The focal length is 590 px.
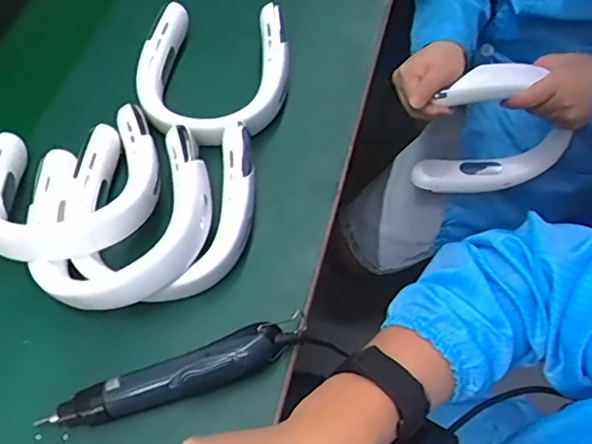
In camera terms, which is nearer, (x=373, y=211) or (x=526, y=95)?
(x=526, y=95)

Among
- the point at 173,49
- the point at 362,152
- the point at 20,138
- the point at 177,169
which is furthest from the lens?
the point at 362,152

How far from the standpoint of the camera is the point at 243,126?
655mm

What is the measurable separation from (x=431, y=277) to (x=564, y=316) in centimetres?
9.1

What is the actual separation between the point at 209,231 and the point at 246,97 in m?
0.228

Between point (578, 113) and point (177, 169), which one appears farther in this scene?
point (578, 113)

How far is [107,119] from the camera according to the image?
708 mm

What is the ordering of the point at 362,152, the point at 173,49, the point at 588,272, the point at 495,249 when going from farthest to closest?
the point at 362,152
the point at 173,49
the point at 495,249
the point at 588,272

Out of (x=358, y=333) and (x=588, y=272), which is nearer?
(x=588, y=272)

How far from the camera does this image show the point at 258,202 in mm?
659

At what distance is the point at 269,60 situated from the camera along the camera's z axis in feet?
2.400

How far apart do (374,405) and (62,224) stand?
0.388m

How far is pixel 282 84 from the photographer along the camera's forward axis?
72.3 centimetres

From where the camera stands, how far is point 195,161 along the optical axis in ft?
2.033

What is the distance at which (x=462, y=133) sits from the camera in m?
0.967

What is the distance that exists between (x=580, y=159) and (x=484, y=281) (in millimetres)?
549

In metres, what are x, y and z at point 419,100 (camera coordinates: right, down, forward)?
(0.153, -0.152, 0.730)

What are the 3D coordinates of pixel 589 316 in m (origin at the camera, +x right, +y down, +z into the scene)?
(0.184, 0.059, 0.366)

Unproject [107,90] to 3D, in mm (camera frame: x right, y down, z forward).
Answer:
(-238, -165, 736)

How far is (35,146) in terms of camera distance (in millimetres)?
720

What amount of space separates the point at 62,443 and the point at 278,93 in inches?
17.71

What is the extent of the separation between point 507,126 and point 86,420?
69.8 centimetres

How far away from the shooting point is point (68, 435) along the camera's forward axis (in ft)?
1.776
